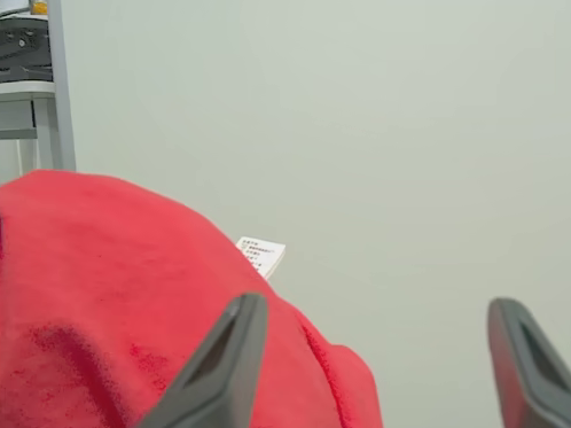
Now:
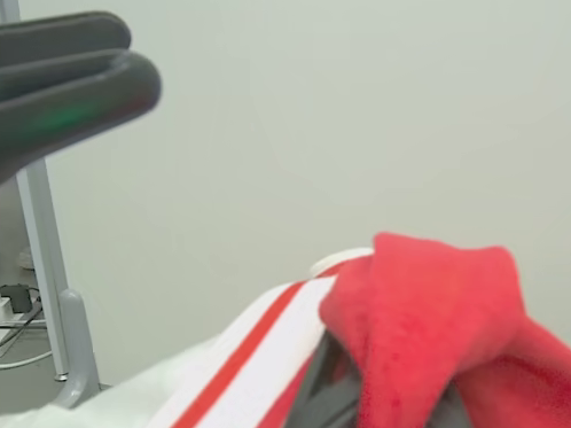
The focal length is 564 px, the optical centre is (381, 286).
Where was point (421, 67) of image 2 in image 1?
[432, 205]
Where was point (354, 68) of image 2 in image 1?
[373, 207]
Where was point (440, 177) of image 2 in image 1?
[454, 299]
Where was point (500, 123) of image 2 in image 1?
[505, 251]
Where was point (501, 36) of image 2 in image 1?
[501, 178]
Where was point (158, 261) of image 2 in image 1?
hidden
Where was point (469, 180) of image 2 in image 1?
[480, 302]
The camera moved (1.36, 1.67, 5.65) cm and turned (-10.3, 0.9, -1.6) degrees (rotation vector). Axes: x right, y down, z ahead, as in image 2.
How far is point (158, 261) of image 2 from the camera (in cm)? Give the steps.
Match in image 1: hidden, so can't triangulate
Depth ≈ 79.8 cm
